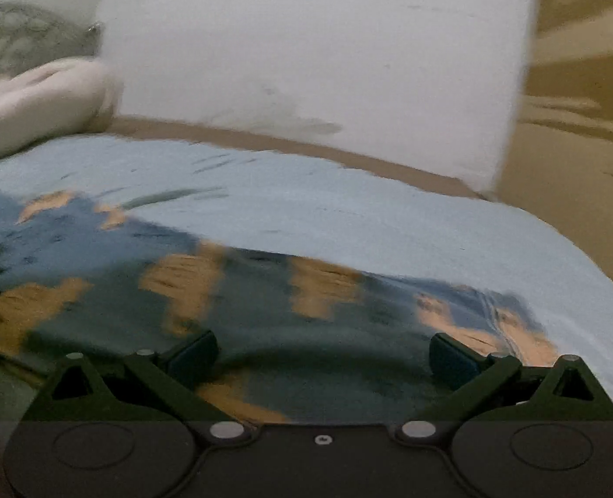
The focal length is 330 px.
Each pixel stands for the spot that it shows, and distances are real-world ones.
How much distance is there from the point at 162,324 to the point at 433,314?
15.5cm

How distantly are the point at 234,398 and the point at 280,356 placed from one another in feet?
0.106

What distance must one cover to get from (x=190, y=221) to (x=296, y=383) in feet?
0.693

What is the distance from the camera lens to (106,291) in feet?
0.476

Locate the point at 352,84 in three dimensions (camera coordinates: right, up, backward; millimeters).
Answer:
(197, 733, -1315)

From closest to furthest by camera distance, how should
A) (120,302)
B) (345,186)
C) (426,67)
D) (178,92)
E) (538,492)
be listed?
(538,492)
(120,302)
(345,186)
(426,67)
(178,92)

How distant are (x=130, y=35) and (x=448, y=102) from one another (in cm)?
171.6

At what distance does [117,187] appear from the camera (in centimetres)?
35.8

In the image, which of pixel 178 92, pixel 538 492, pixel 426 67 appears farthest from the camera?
pixel 178 92

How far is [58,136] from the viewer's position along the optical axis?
1.927 ft

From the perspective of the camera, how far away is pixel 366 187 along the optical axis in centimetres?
50.1

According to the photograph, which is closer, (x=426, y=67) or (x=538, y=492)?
(x=538, y=492)

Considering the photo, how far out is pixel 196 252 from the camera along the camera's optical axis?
0.698 ft

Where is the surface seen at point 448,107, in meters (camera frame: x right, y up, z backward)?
(0.623, 0.638, -1.270)

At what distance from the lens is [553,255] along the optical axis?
0.391 metres

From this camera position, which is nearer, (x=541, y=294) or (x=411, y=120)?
(x=541, y=294)

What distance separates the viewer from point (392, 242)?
0.325 meters

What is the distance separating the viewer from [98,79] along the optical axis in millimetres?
719

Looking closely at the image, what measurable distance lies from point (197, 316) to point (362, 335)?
80 mm

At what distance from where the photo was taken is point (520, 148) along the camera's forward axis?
1.171 metres

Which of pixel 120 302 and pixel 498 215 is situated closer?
pixel 120 302

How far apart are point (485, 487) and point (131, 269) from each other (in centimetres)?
19.2

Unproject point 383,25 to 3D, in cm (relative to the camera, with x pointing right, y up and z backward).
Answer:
(32.3, 99.7, -118.1)
